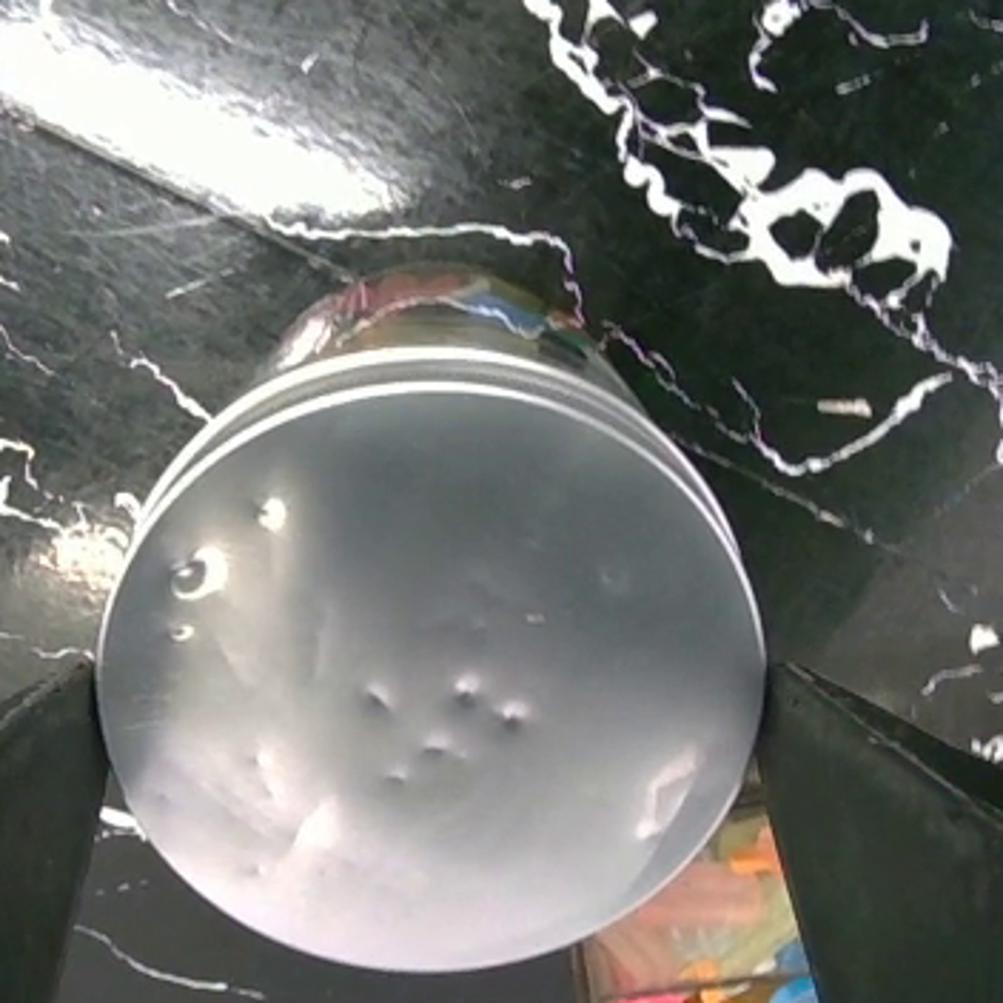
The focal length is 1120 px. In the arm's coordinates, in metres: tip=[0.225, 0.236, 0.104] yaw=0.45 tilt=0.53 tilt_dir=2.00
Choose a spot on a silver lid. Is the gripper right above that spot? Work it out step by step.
Silver lid: pixel (428, 659)
Going straight down, the gripper lands at: (431, 690)
Offset right in the image ≈ -0.001 m
Offset up in the image ≈ 0.009 m
Image right, in the arm's axes = (cos(yaw), sin(yaw)) = (cos(0.45), sin(0.45)) = (0.900, 0.435)
Image up, in the arm's axes = (-sin(yaw), cos(yaw)) = (-0.435, 0.900)
Move = offset right × image right + offset up × image up = -0.001 × (0.900, 0.435) + 0.009 × (-0.435, 0.900) = (-0.005, 0.008) m
Goal = tip + move = (0.225, 0.236) + (-0.005, 0.008) = (0.220, 0.244) m
Distance to move = √((-0.005)² + 0.008²) = 0.009 m
Lined up (within 0.02 m)? 0.009 < 0.02, so yes
